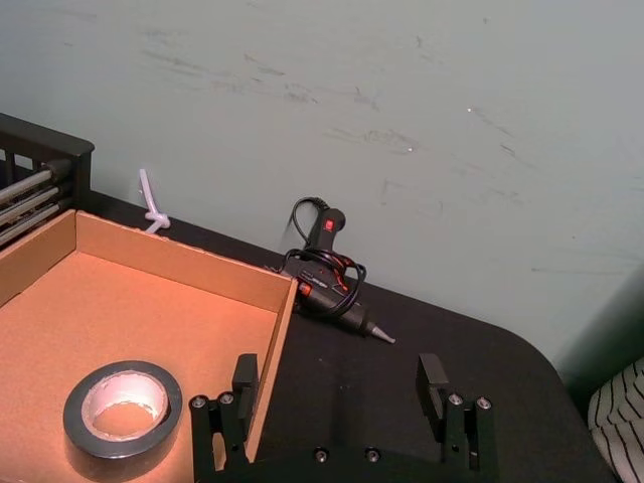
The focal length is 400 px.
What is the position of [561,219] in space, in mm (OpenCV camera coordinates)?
(237, -28, 393)

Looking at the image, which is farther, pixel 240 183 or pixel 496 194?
pixel 240 183

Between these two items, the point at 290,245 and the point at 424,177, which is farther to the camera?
the point at 290,245

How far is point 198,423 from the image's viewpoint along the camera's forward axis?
0.146 metres

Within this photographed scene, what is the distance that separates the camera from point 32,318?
27.3 centimetres

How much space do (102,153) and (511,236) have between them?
0.441 metres

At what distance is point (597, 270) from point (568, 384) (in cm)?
17.2

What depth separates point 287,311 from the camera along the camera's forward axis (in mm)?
305

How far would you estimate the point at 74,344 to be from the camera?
26.6 centimetres

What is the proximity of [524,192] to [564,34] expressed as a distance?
13.6 centimetres

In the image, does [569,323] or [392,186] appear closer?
[392,186]

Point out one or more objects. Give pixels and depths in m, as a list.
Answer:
- silver tape (123, 418): 0.235 m
- brown box (152, 312): 0.311 m

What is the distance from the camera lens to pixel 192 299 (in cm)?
33.7

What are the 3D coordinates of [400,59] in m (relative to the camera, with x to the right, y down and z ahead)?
(0.066, -0.163, 0.342)

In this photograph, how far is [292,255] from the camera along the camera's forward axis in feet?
1.210

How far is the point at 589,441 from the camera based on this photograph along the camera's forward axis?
339mm

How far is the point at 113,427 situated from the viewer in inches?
9.01

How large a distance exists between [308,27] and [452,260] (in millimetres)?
268
